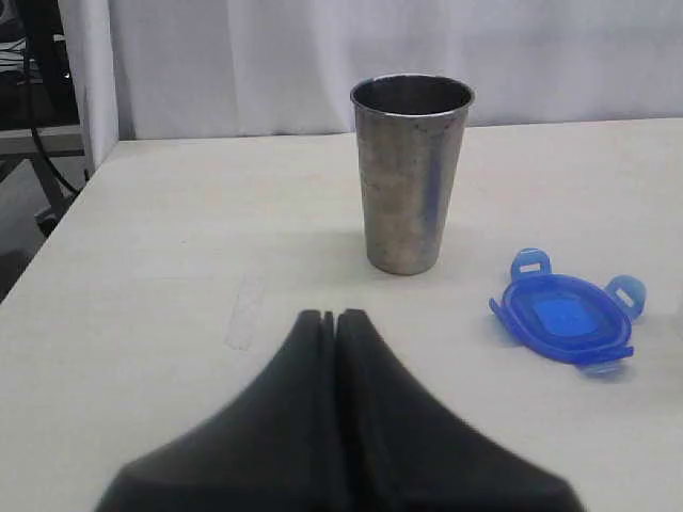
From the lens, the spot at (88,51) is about 567 millimeters away.
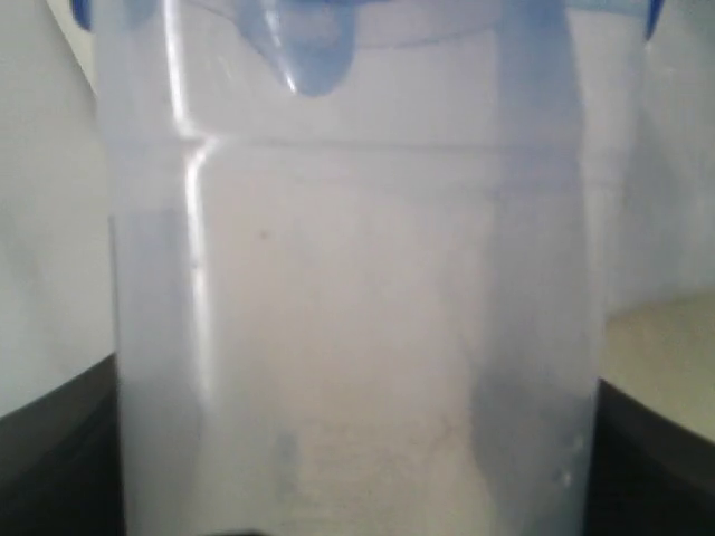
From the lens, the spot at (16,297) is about 424 millimeters away.
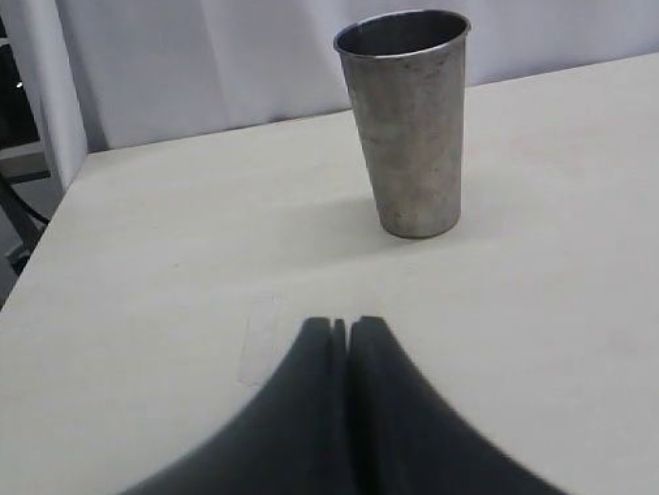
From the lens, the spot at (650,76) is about 617 millimeters away.
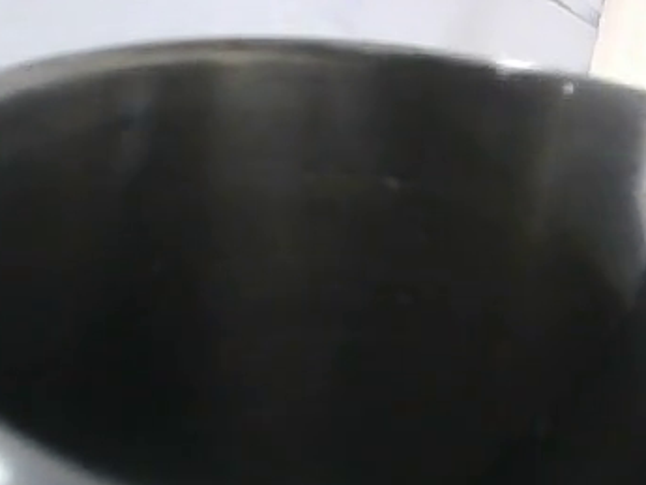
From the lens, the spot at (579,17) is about 795 millimeters away.
